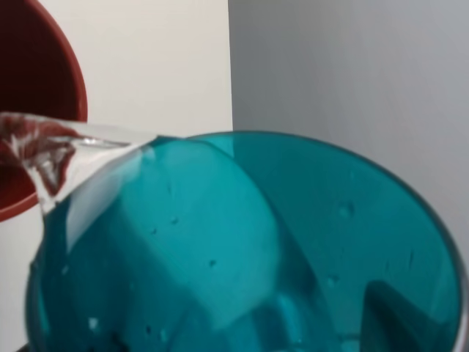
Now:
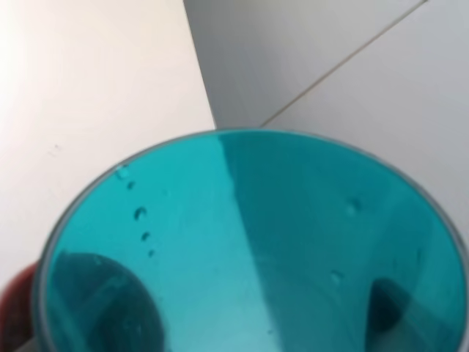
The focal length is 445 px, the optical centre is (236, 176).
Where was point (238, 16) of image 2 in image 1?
out of view
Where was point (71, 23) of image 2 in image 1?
out of view
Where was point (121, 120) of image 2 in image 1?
out of view
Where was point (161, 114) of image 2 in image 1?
out of view
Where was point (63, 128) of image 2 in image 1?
out of view
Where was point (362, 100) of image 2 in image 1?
out of view
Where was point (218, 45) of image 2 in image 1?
out of view
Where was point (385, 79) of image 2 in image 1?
out of view
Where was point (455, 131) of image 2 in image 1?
out of view
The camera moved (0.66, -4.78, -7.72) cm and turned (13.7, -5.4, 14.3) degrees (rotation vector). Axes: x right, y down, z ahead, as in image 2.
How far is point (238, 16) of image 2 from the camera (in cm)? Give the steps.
Same point in image 1: out of view, so can't triangulate
Depth ~ 60.1 cm
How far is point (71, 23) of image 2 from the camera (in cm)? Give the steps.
Same point in image 1: out of view, so can't triangulate
Depth ~ 39.9 cm
